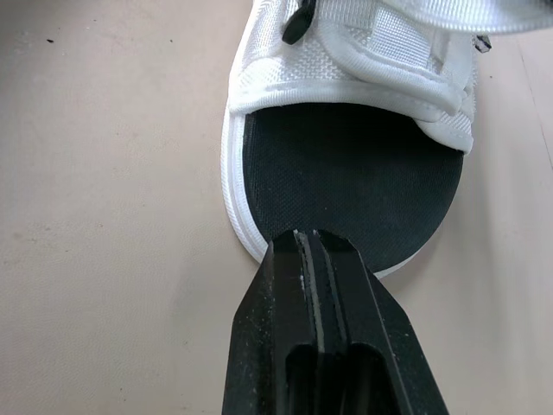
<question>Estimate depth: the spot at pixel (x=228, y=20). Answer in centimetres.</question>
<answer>about 13.3cm</answer>
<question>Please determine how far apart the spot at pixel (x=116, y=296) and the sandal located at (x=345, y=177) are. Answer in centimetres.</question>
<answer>about 8.2cm</answer>
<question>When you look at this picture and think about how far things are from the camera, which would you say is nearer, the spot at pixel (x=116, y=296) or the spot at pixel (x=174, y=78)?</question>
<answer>the spot at pixel (x=116, y=296)</answer>
